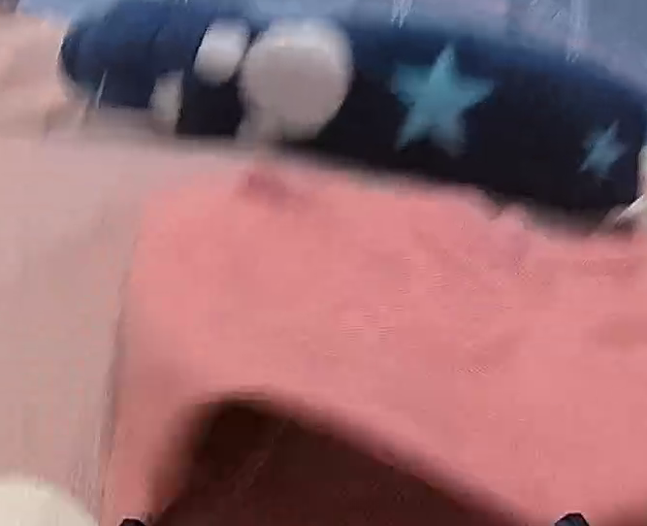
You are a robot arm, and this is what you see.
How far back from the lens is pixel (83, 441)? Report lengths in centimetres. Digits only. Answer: 14.9
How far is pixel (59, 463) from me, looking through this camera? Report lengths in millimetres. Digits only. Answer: 141
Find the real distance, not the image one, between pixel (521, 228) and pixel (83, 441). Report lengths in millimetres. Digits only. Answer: 229
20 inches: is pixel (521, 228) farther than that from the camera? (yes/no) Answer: no
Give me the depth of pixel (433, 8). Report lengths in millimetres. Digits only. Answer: 832
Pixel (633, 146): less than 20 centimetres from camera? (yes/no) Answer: no
